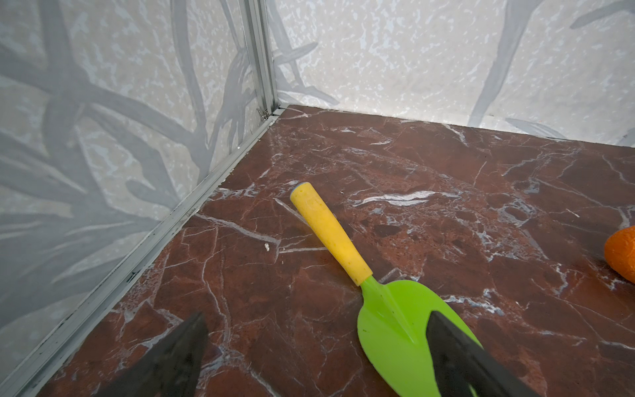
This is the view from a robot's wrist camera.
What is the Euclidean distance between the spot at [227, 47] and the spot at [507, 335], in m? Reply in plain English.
Going straight from the spot at [227, 47] to the spot at [507, 335] covers 0.470 metres.
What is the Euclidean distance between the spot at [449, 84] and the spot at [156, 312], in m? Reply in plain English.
Going straight from the spot at [449, 84] to the spot at [156, 312] covers 0.473 metres.
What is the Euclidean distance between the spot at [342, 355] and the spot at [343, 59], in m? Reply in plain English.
Going straight from the spot at [342, 355] to the spot at [343, 59] covers 0.409 metres.
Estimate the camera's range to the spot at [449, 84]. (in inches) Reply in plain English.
The range from the camera to the spot at [449, 84] is 14.4 inches.
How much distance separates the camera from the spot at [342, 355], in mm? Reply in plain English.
The distance from the camera to the spot at [342, 355] is 158 millimetres.
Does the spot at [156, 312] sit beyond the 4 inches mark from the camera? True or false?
true
